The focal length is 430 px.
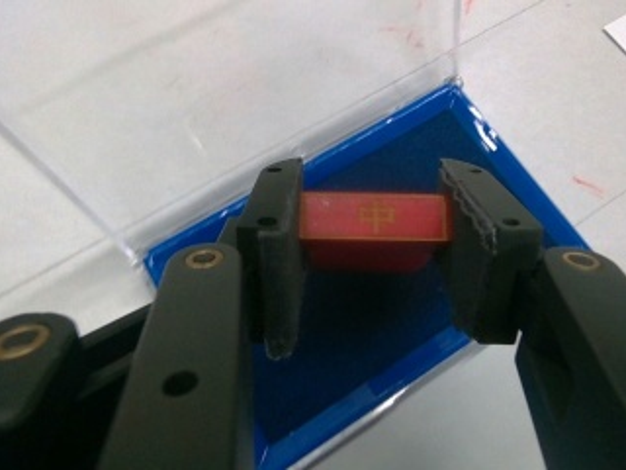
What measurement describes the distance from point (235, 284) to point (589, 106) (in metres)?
0.177

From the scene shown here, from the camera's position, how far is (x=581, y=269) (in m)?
0.072

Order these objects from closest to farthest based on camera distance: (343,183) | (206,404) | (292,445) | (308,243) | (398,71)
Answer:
(206,404) < (308,243) < (292,445) < (343,183) < (398,71)

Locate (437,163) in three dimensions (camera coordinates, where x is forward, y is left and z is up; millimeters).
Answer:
(153, -46, 26)

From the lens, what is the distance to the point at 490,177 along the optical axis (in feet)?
0.323

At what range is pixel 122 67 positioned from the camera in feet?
0.617

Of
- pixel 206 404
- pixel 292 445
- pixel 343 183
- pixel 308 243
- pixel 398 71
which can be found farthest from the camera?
pixel 398 71

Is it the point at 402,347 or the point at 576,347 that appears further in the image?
the point at 402,347

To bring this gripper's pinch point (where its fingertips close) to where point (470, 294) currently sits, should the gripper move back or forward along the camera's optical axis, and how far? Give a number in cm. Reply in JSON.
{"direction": "back", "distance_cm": 2.0}

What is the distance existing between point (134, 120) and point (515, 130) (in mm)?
158

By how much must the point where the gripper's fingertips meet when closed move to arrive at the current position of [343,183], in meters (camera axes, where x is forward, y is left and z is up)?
(0.046, 0.001, 0.014)

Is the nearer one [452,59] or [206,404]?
[206,404]

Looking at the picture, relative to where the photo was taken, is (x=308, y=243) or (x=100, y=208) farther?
(x=100, y=208)

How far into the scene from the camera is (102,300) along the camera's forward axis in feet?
0.520

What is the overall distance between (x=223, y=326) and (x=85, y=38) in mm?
186

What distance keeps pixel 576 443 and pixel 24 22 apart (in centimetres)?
25.0

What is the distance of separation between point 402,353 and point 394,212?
2.14 inches

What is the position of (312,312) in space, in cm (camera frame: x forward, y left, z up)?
(14.0, 0.0, -2.5)

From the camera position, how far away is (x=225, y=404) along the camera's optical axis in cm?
5.1

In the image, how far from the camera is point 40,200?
6.75 inches

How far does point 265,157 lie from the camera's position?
0.173 m

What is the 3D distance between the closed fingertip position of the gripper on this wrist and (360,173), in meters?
0.050

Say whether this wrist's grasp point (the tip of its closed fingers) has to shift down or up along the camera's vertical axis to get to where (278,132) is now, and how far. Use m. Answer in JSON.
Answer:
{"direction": "up", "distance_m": 0.038}

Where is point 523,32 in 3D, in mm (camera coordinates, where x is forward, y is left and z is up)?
(186, -95, 92)

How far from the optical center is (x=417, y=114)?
157mm

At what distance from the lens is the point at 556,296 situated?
0.222ft
